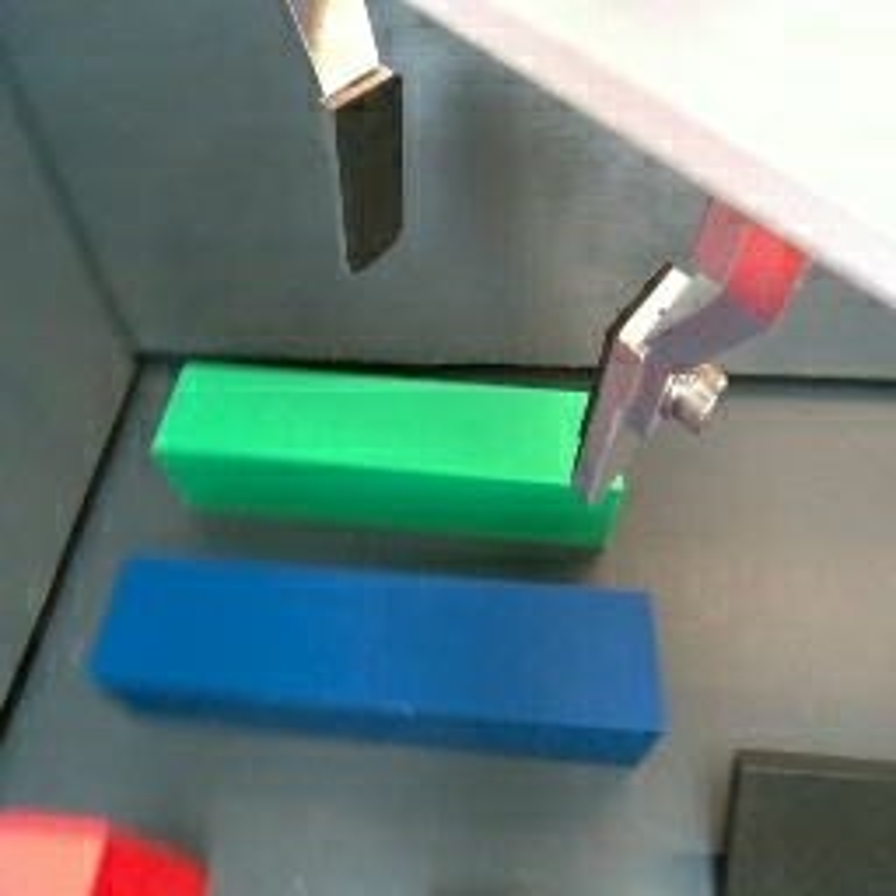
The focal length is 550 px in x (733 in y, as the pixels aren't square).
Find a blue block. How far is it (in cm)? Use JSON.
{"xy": [463, 663], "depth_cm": 18.7}
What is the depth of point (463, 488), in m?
0.229
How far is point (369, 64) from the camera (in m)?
0.135
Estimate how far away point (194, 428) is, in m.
0.241
